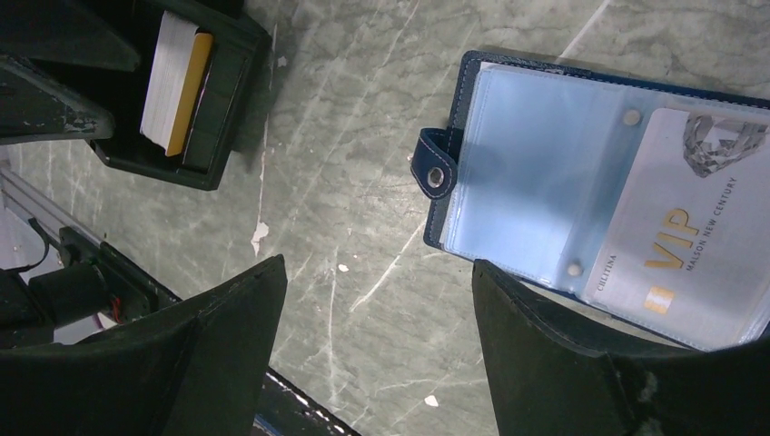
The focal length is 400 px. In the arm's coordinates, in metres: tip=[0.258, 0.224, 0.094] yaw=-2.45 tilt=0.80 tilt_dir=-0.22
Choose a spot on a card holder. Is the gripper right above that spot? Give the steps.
Card holder: pixel (522, 170)
Going straight down, the gripper lands at: (455, 221)
Error right in the picture ≈ 0.032 m
Error up in the picture ≈ 0.029 m
Picture right, in the arm's axes = (cos(yaw), sin(yaw)) = (cos(-2.45), sin(-2.45)) = (-0.770, -0.638)
Picture up, in the arm's axes = (-sin(yaw), cos(yaw)) = (0.638, -0.770)
Move = error right × picture right + error up × picture up = 0.032 × (-0.770, -0.638) + 0.029 × (0.638, -0.770) = (-0.006, -0.043) m
Target = tip + move = (0.258, 0.224) + (-0.006, -0.043) = (0.252, 0.181) m
Distance to move = √((-0.006)² + (-0.043)²) = 0.043 m
Lined up (within 0.02 m)? 0.043 ≥ 0.02, so no
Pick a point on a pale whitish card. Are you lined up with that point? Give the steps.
Pale whitish card: pixel (680, 272)
Going straight down, the gripper lands at: (455, 221)
Error right in the picture ≈ 0.099 m
Error up in the picture ≈ -0.006 m
Picture right, in the arm's axes = (cos(yaw), sin(yaw)) = (cos(-2.45), sin(-2.45)) = (-0.770, -0.638)
Picture up, in the arm's axes = (-sin(yaw), cos(yaw)) = (0.638, -0.770)
Move = error right × picture right + error up × picture up = 0.099 × (-0.770, -0.638) + (-0.006) × (0.638, -0.770) = (-0.080, -0.059) m
Target = tip + move = (0.258, 0.224) + (-0.080, -0.059) = (0.178, 0.165) m
Distance to move = √((-0.080)² + (-0.059)²) = 0.099 m
Lined up (within 0.02 m)? 0.099 ≥ 0.02, so no
